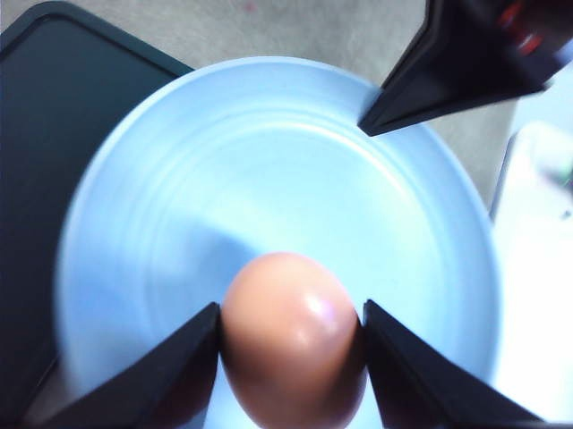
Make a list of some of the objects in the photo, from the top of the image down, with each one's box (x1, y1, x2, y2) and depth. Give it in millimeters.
- black tray: [0, 2, 192, 425], 295 mm
- light blue bowl: [56, 57, 499, 396], 219 mm

